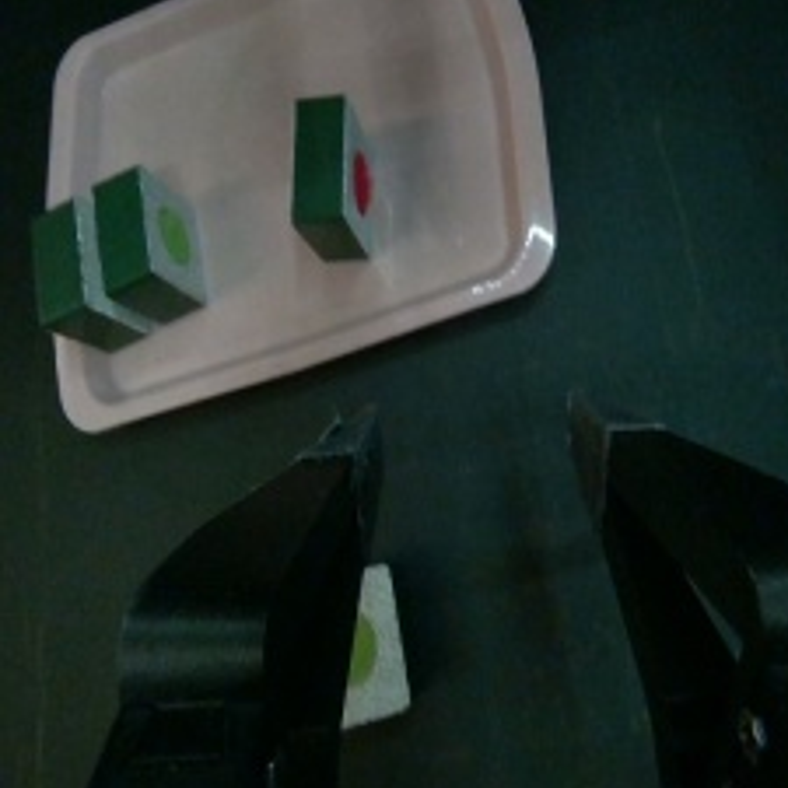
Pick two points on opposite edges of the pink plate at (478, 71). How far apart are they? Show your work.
Physical size ≈ 22.5 cm
Edges: (37, 242), (536, 76)
Size in the image = √((536 − 37)² + (242 − 76)²) = 526 px
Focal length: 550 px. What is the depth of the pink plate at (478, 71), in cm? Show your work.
Depth = focal length × physical size ÷ size in the image = 550 × 22.5 ÷ 526 = 23.5 cm
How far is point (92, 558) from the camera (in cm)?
24.8
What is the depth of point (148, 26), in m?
0.283
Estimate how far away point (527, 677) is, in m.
0.208
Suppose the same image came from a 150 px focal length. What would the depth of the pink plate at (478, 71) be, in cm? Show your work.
Depth = focal length × physical size ÷ size in the image = 150 × 22.5 ÷ 526 = 6.4 cm
